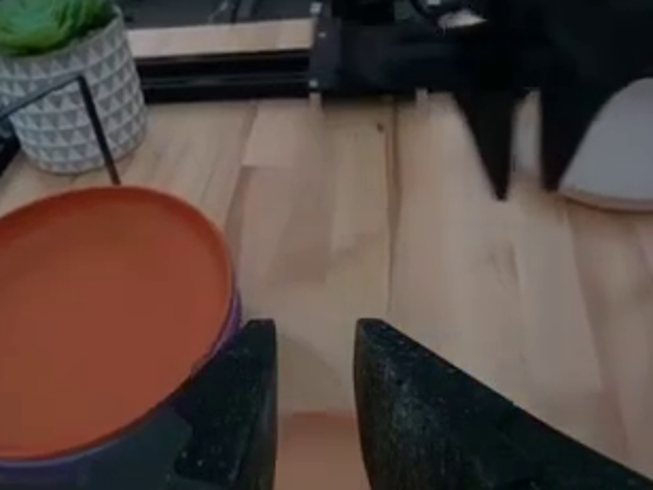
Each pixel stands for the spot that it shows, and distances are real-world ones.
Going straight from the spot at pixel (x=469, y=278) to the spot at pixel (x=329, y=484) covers 0.213 m.
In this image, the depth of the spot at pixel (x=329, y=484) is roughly 0.351 m.
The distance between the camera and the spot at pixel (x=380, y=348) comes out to 0.093 m.
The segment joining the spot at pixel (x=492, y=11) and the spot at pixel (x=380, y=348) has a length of 0.287 m.
